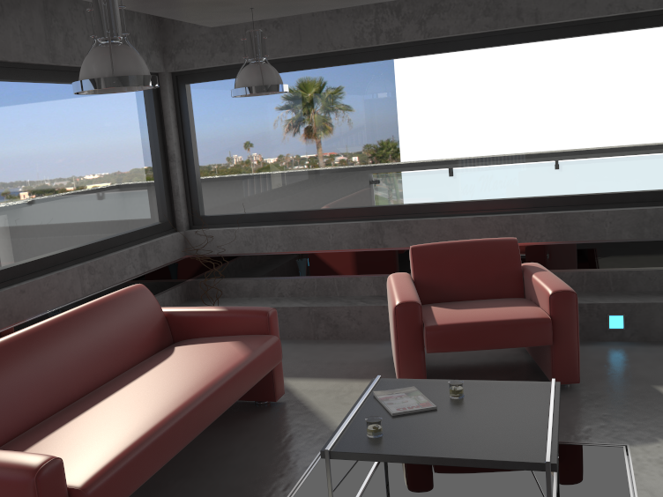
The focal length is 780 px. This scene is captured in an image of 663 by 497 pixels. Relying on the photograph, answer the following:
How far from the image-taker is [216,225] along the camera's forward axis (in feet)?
24.5

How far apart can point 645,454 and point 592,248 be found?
2.58 m

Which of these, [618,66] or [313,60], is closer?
[618,66]

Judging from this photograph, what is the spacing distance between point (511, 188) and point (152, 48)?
340 centimetres

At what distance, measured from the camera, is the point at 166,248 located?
7.11 metres

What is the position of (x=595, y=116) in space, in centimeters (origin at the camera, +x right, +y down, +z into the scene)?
(212, -106, 643)

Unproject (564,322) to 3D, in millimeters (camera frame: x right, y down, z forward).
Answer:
(1487, 472, 5066)

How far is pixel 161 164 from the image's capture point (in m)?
7.28

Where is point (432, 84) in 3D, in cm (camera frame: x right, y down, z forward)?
(86, -140, 675)

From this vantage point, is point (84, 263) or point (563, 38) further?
point (563, 38)

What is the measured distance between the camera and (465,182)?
6.81 m

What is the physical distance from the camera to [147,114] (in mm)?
7178

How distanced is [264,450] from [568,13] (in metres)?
4.07

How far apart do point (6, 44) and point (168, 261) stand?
2.57m

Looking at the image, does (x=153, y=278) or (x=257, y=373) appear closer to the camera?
(x=257, y=373)

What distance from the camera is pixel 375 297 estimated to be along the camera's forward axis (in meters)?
6.95

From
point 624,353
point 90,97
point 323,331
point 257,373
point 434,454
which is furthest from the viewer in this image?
point 323,331

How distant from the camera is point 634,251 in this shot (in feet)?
20.8

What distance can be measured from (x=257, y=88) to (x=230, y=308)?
147 centimetres

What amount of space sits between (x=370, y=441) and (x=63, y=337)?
1.91 m

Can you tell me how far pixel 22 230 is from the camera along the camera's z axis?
5446 mm

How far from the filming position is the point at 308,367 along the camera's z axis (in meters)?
6.07

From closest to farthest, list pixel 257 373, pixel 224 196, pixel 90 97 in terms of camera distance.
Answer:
pixel 257 373 → pixel 90 97 → pixel 224 196
